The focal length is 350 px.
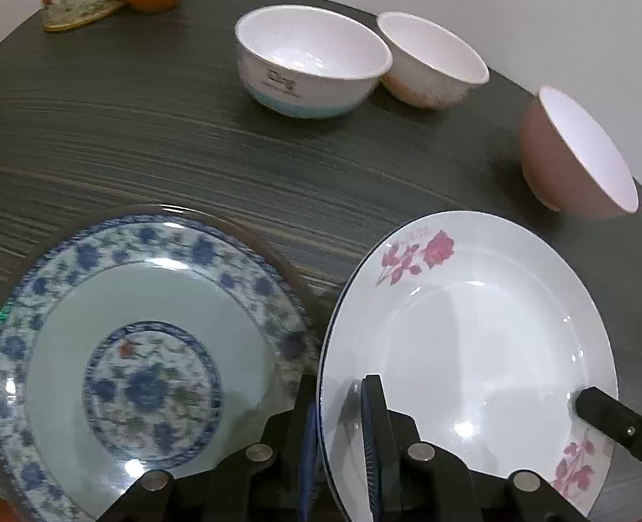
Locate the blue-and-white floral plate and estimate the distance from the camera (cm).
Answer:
(149, 359), 16.1 cm

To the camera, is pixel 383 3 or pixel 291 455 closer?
pixel 291 455

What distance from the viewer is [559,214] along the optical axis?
0.302 metres

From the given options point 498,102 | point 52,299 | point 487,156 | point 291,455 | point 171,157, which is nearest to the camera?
point 291,455

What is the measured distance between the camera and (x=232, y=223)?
205 mm

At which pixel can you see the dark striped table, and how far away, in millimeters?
(121, 140), 216 millimeters

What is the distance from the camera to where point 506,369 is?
0.511 feet

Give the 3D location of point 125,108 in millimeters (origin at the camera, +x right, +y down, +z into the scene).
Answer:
(-159, -126, 230)

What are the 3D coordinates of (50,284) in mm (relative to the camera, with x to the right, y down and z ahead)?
(-150, 9, 150)

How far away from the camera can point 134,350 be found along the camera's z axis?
0.527ft

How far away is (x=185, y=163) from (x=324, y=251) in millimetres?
112

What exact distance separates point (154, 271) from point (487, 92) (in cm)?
41.9

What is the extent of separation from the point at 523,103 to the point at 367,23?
0.785ft

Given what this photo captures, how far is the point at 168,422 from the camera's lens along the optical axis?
5.93 inches

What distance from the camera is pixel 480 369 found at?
0.502 feet

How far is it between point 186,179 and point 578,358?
270 millimetres

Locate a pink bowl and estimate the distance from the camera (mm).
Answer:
(570,162), 219 mm

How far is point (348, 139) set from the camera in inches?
10.29

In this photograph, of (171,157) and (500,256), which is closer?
(500,256)

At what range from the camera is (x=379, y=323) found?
0.138 metres
